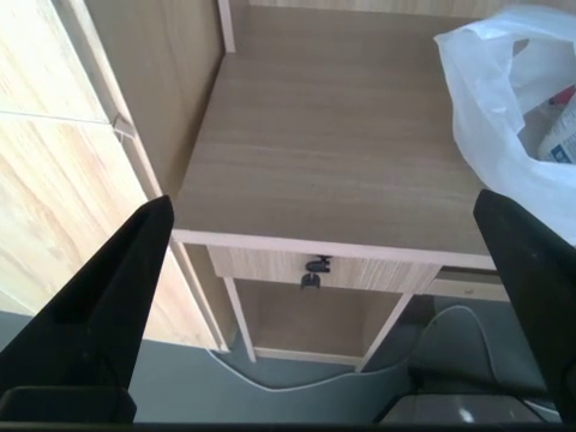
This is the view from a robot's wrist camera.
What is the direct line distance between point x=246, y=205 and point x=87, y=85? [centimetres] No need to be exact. about 20 cm
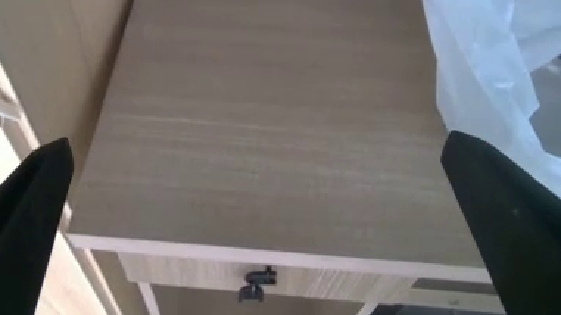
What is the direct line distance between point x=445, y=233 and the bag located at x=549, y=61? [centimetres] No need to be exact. about 26 cm
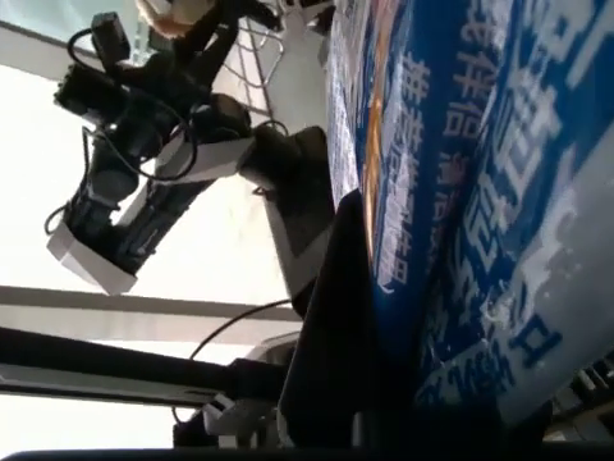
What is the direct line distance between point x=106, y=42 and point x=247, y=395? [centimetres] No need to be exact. about 39 cm
